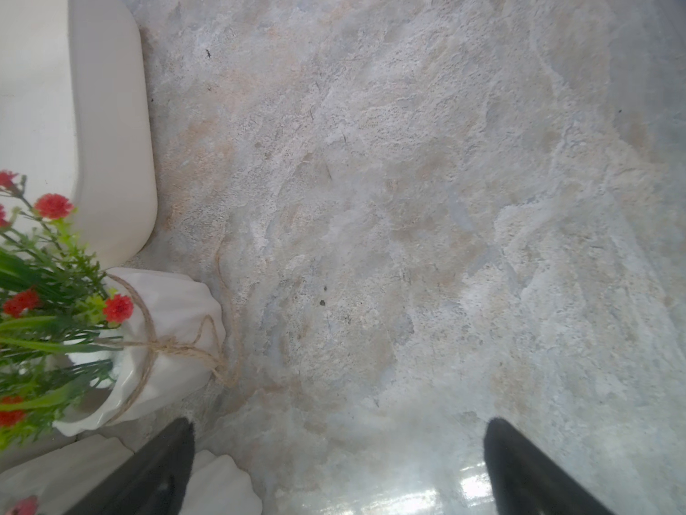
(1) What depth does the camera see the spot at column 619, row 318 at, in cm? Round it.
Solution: 20 cm
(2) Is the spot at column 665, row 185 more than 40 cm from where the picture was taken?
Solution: Nope
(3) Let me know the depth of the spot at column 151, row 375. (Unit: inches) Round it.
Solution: 7 in
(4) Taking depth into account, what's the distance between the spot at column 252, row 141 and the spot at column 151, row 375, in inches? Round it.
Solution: 8 in
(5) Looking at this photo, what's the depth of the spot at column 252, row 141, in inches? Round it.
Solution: 11 in
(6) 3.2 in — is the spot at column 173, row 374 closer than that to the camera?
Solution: Nope
